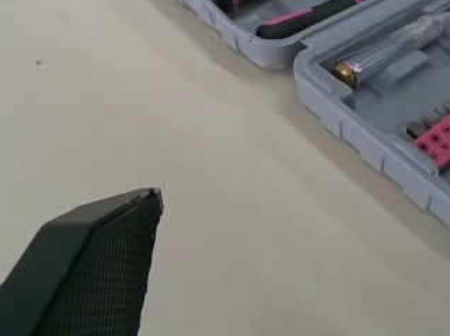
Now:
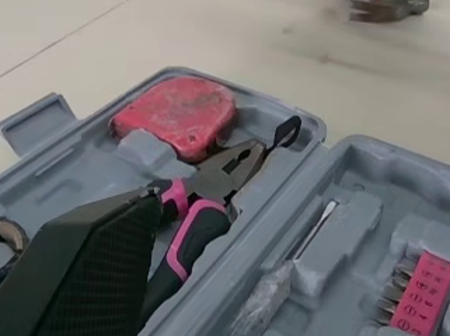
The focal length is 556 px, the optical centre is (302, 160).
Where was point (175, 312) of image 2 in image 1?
[348, 19]
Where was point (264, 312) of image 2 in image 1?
[417, 35]
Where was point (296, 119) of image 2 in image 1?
out of view
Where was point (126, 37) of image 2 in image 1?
out of view
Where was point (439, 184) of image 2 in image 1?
out of view
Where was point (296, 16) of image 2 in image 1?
out of view
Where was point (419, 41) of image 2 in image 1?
out of view
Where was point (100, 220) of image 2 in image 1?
on the gripper
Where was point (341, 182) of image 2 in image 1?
out of view
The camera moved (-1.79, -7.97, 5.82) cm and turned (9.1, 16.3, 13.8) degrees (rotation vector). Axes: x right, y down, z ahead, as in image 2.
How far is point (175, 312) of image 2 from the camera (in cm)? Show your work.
In image 1: (348, 19)
Lens distortion: small
Without the rotation = (348, 19) rotated by (-9.1, -16.3, -13.8) degrees = (166, 120)
Shift in y = 120 − 312 = -192 px
Pixels from centre = 120 − 160 = -40 px
Depth = (focal length × move down − pixels from centre × move ahead) ÷ shift = (556 × (-7.97) − (-40) × 5.82) ÷ (-192) = (-4431.32 − (-232.8)) ÷ (-192) = -4198.52 ÷ (-192) = 21.9 cm
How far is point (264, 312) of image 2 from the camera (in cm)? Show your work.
In image 1: (417, 35)
Lens distortion: small
Without the rotation = (417, 35) rotated by (-9.1, -16.3, -13.8) degrees = (236, 122)
Shift in y = 122 − 312 = -190 px
Pixels from centre = 122 − 160 = -38 px
Depth = (focal length × move down − pixels from centre × move ahead) ÷ shift = (556 × (-7.97) − (-38) × 5.82) ÷ (-190) = (-4431.32 − (-221.16)) ÷ (-190) = -4210.16 ÷ (-190) = 22.2 cm
